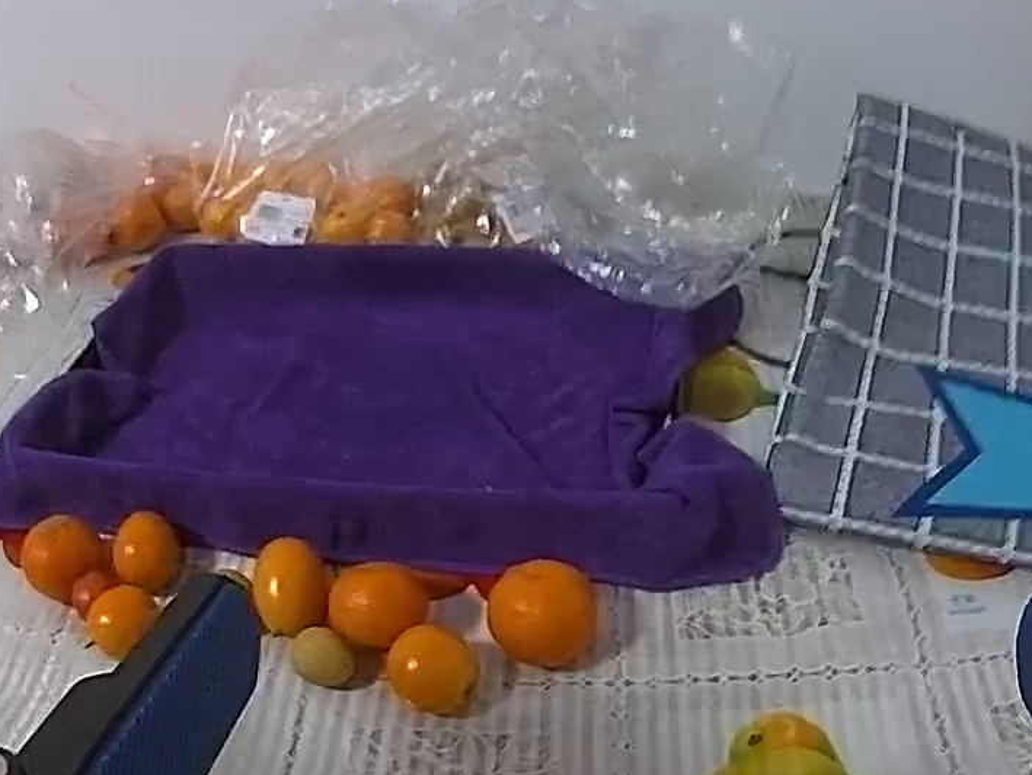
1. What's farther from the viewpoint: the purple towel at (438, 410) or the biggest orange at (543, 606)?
The purple towel is farther.
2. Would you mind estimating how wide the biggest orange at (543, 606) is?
1.6 in wide.
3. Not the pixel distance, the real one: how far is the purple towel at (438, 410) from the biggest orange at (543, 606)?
Roughly 6.4 in in a straight line.
